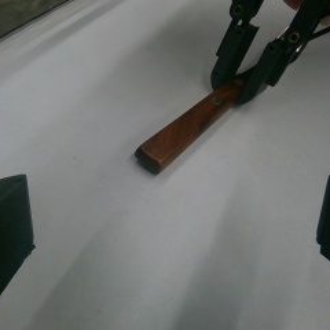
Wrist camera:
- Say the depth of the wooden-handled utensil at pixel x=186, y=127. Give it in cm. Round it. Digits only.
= 16
